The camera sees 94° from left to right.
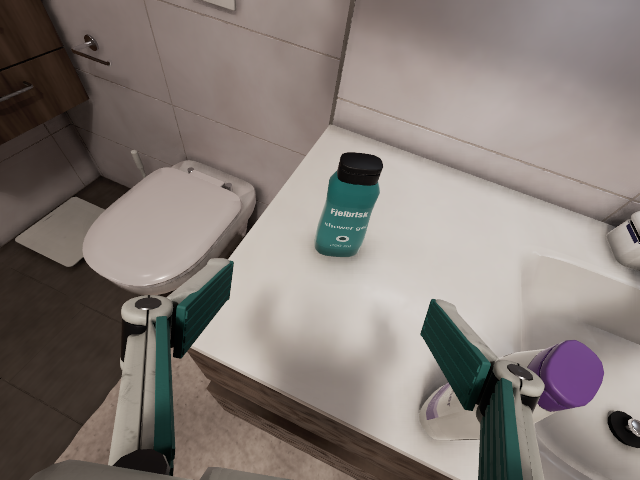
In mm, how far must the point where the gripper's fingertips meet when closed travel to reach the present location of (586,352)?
172

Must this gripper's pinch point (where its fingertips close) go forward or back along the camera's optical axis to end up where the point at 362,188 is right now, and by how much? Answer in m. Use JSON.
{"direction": "forward", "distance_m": 0.167}

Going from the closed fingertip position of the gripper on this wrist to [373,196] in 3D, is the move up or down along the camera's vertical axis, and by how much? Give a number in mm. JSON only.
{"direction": "up", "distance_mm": 86}

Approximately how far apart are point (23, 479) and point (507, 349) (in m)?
1.30

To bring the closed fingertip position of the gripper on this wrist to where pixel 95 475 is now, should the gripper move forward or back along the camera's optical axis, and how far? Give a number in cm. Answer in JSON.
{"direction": "back", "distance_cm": 12.7}

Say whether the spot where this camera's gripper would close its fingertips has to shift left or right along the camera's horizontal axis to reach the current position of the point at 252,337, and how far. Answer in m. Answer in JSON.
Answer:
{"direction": "left", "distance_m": 0.085}

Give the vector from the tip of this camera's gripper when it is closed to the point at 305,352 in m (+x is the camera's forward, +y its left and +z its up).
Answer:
(0.184, 0.022, -0.095)

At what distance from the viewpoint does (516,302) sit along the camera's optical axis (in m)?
0.43

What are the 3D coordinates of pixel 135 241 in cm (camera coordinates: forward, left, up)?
(88.3, 54.1, -0.4)

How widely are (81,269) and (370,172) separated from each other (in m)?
1.42

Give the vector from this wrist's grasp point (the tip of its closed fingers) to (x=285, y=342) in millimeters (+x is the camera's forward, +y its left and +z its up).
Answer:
(188, 46, -85)

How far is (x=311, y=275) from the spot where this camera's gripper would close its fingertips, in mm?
248

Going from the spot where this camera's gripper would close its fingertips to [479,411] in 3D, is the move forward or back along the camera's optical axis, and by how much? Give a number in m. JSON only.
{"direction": "back", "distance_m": 0.045}

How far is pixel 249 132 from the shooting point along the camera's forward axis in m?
0.97

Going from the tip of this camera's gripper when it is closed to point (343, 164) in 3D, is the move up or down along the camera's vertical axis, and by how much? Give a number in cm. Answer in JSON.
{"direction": "up", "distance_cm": 11.6}

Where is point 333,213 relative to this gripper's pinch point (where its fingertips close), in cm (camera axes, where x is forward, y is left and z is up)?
(19.9, -1.1, 6.9)

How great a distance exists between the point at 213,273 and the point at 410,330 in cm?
30.7

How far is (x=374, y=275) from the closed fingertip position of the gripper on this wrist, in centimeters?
27.1

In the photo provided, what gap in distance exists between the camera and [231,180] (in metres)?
1.14

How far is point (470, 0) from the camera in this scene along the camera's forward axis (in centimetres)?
41.9
